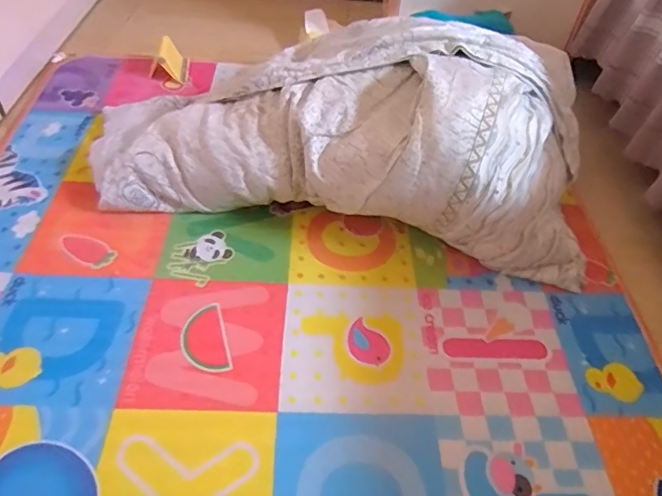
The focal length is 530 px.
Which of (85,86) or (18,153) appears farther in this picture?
(85,86)

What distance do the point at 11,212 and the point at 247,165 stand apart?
1.409 ft

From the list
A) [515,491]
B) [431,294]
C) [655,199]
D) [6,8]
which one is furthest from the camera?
[6,8]

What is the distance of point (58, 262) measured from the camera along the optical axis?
85.3 cm

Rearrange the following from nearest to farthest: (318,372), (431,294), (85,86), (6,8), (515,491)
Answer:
(515,491)
(318,372)
(431,294)
(6,8)
(85,86)

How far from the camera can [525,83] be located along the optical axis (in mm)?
821

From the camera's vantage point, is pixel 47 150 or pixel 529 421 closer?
pixel 529 421

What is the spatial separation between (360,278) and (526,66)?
1.419 ft

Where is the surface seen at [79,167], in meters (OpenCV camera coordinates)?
(-0.482, -0.155, 1.021)

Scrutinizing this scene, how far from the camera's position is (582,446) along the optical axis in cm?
69.7

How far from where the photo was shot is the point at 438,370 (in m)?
0.762

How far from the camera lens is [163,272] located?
0.855 m

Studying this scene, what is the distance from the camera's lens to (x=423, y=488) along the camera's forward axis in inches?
25.67

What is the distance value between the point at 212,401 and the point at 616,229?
0.787 meters

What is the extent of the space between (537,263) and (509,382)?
0.207 metres

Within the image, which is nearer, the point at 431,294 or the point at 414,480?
the point at 414,480

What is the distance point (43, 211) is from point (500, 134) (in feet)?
2.539

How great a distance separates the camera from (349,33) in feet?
3.260

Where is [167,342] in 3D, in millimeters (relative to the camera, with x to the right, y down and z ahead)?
(-237, 137, 773)

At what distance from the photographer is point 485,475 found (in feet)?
2.186

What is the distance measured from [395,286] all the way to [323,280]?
4.65 inches

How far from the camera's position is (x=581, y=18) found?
4.037ft

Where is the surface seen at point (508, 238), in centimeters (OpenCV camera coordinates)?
(27.0, -1.5, 80.0)
